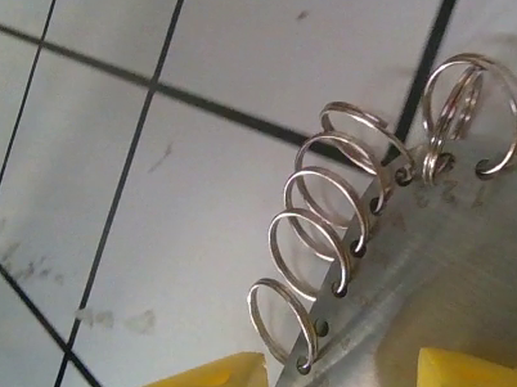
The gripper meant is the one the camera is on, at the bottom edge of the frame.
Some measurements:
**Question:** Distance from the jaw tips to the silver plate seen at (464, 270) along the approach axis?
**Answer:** 0.013 m

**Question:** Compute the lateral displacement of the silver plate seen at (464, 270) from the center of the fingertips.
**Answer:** Right: 0.024 m

